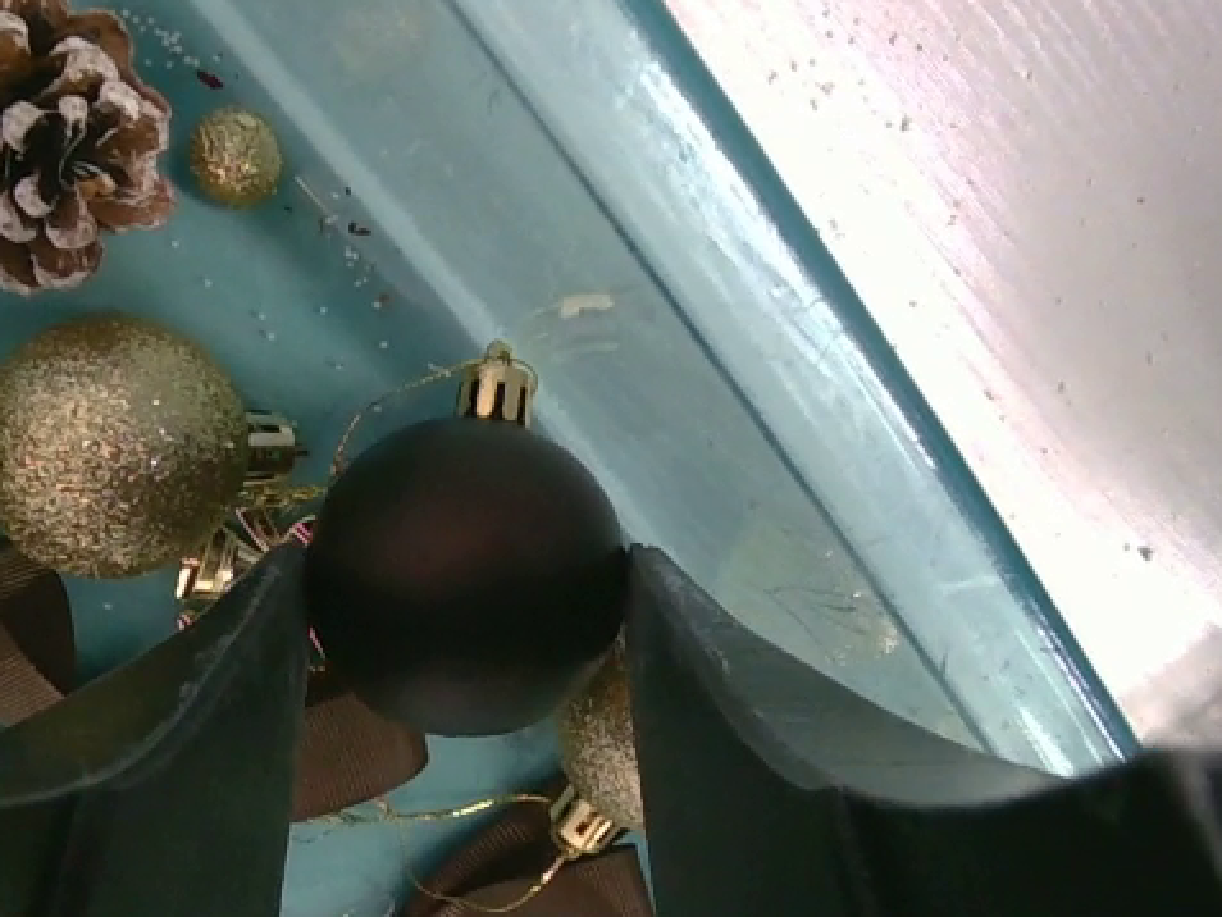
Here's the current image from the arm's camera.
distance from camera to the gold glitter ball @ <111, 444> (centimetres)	13.4
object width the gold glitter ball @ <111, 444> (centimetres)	3.7
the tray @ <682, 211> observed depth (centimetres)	17.0
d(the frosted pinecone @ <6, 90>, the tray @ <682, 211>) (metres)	0.104
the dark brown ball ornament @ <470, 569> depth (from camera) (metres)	0.130
